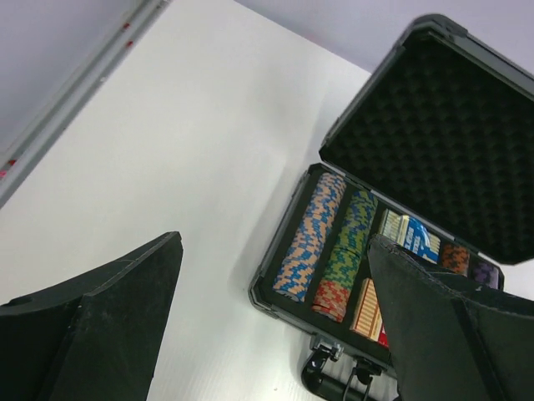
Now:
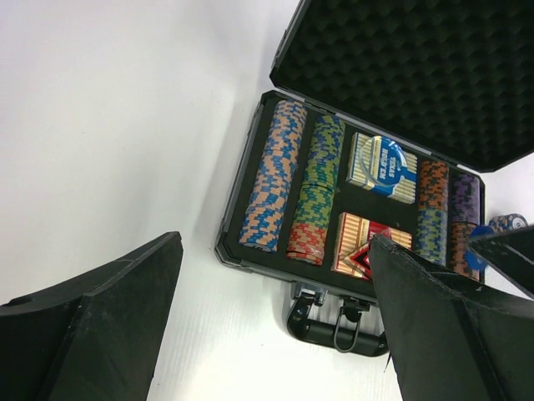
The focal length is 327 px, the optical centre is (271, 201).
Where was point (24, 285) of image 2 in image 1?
hidden
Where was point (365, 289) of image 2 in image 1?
[378, 354]
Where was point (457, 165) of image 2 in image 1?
[478, 253]
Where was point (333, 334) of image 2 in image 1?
[343, 393]
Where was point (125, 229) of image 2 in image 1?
hidden
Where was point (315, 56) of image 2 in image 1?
[360, 141]
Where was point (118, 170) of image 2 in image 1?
[180, 208]
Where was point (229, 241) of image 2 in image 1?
[264, 285]
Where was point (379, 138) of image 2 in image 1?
[407, 217]
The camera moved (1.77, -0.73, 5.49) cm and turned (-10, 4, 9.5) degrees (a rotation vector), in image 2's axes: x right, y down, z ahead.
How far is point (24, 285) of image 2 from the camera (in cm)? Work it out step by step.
Match in image 1: hidden, so can't triangulate
Depth ~ 30.3 cm
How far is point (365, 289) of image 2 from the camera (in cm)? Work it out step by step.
Match in image 1: (378, 354)
Lens distortion: small
With the camera's turn undone = (378, 354) rotated by (10, -4, -9.5) degrees = (365, 271)
Parallax in y = 271 - 289 = -18 px
Pixels from centre = 271 - 201 = 70 px
Depth = (focal length * move down - pixels from centre * move ahead) / parallax = (327 * (-0.73) - 70 * 5.49) / (-18) = (-238.71 - 384.3) / (-18) = -623.01 / (-18) = 34.6 cm
